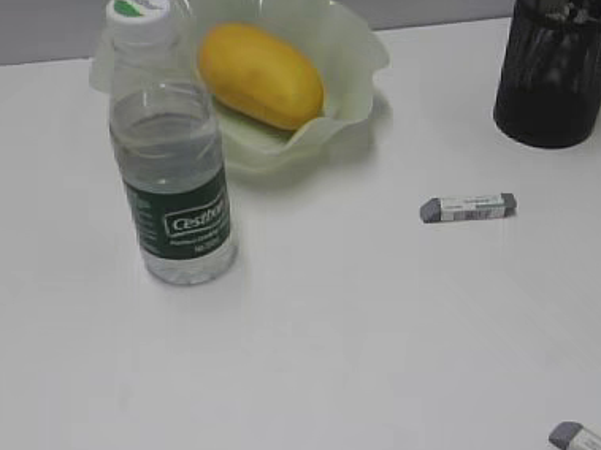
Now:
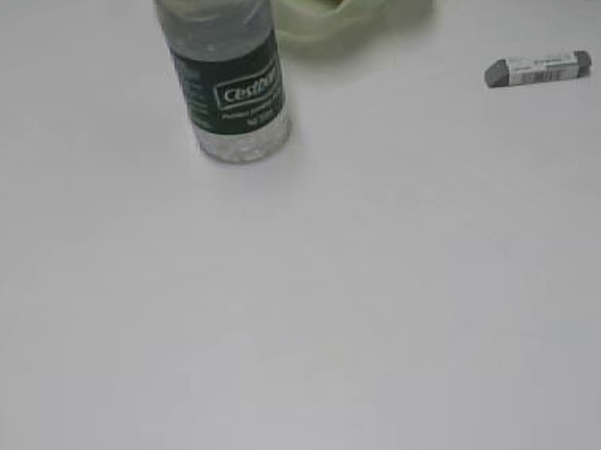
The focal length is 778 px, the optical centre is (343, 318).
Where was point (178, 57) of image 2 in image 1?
[131, 188]
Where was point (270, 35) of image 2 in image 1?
[219, 171]
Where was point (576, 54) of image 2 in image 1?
[503, 196]
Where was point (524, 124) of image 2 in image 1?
[455, 258]
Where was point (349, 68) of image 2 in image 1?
[294, 199]
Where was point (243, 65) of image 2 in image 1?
[192, 198]
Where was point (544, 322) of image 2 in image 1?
[472, 449]
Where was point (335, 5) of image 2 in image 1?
[284, 141]
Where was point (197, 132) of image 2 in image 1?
[145, 255]
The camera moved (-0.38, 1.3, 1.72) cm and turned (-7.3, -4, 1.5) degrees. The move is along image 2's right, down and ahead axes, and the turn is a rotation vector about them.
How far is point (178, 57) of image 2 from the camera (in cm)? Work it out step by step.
Match in image 1: (131, 188)
Lens distortion: small
With the camera's turn undone = (131, 188) rotated by (7.3, 4, -1.5) degrees = (178, 91)
Disparity in y = 91 − 57 = 34 px
Pixels from centre = 91 − 318 = -227 px
Depth = (focal length × move down − pixels from centre × move ahead) ÷ disparity = (778 × 1.3 − (-227) × 1.72) ÷ 34 = (1011.4 − (-390.44)) ÷ 34 = 1401.84 ÷ 34 = 41.2 cm
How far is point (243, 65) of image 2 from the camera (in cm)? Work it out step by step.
Match in image 1: (192, 198)
Lens distortion: small
With the camera's turn undone = (192, 198) rotated by (7.3, 4, -1.5) degrees = (240, 99)
Disparity in y = 99 − 65 = 34 px
Pixels from centre = 99 − 318 = -219 px
Depth = (focal length × move down − pixels from centre × move ahead) ÷ disparity = (778 × 1.3 − (-219) × 1.72) ÷ 34 = (1011.4 − (-376.68)) ÷ 34 = 1388.08 ÷ 34 = 40.8 cm
